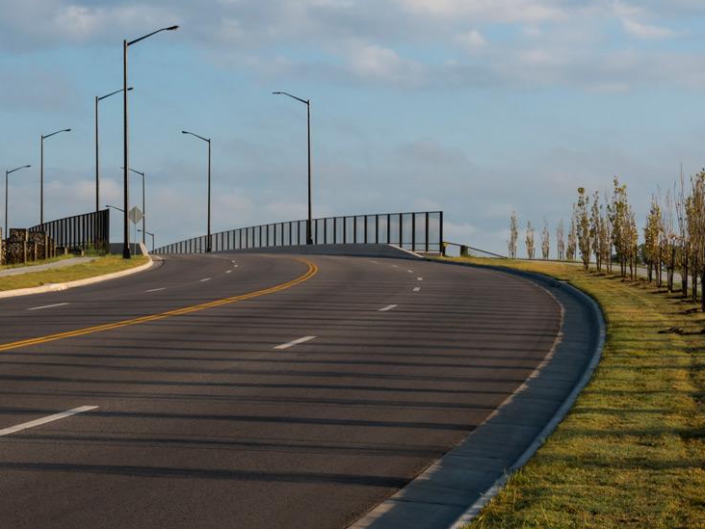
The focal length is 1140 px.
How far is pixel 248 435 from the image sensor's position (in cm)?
1056

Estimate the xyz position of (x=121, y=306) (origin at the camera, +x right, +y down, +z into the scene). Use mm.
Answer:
(-5020, 921, 24524)

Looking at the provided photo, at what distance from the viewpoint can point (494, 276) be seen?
40.9 meters

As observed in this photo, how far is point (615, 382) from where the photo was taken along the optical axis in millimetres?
14109

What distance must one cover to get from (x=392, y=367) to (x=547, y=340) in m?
5.11

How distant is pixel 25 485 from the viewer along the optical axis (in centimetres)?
822

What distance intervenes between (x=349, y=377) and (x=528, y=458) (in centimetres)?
502

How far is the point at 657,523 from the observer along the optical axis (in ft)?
24.4

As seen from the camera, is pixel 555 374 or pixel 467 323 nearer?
pixel 555 374

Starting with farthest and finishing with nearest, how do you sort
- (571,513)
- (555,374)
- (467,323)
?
(467,323)
(555,374)
(571,513)

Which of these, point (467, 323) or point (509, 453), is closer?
point (509, 453)

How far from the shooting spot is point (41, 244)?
54.8 metres

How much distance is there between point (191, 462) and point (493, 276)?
32195mm

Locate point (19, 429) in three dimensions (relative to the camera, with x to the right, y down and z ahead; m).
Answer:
(-3.08, 1.53, 10.29)

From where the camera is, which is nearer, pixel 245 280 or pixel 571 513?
pixel 571 513

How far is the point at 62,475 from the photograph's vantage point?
857 cm

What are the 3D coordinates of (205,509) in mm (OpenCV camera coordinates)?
(-1020, 1707, 7861)

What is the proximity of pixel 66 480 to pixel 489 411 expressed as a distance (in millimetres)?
5330

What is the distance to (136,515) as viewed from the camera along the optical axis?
759 centimetres

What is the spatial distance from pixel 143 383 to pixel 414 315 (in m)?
10.8

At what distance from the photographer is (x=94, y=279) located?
121 ft

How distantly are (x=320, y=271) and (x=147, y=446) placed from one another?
106 feet

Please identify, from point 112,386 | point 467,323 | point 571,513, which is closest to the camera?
point 571,513
